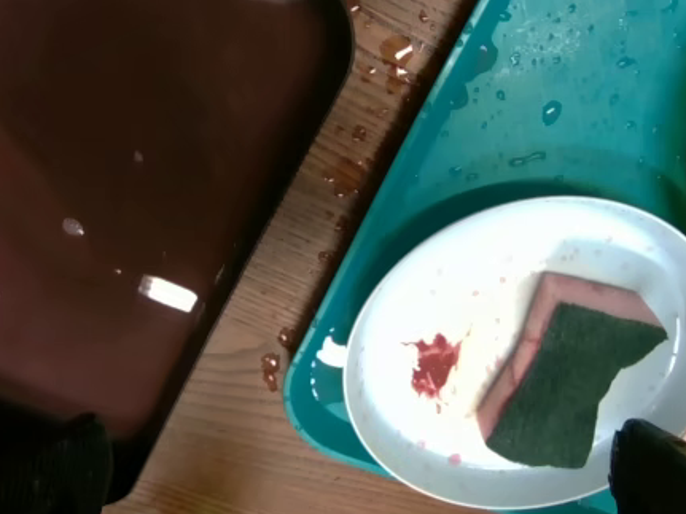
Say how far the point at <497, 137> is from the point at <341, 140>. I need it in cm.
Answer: 7cm
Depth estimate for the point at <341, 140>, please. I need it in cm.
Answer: 23cm
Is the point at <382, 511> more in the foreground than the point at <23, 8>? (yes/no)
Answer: No
